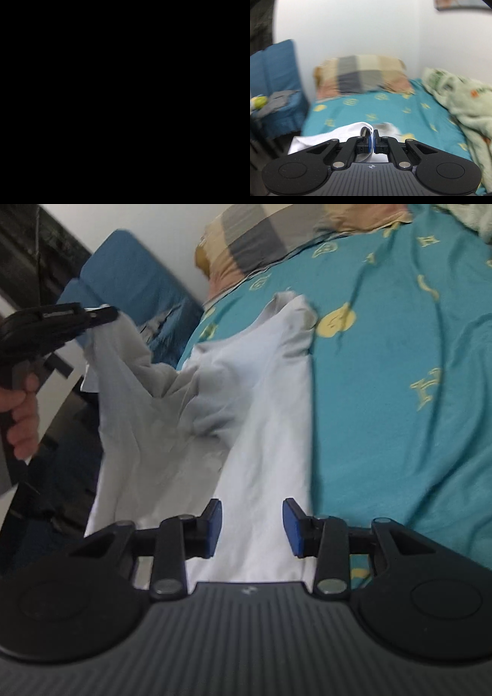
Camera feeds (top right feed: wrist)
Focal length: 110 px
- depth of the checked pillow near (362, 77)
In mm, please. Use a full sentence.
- The checked pillow near (362, 77) lies at roughly 720 mm from the camera.
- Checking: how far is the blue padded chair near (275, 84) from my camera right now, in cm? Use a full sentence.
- The depth of the blue padded chair near (275, 84) is 79.1 cm.
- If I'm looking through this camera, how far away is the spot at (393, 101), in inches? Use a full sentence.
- Along the camera's viewing axis, the spot at (393, 101) is 20.8 in out.
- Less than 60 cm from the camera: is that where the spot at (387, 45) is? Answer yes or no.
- No
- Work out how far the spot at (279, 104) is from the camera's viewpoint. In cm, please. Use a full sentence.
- Seen from the camera, the spot at (279, 104) lies at a depth of 59.0 cm.
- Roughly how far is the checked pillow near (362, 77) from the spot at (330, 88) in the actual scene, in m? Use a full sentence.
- Taking depth into account, the checked pillow near (362, 77) and the spot at (330, 88) are 0.220 m apart.
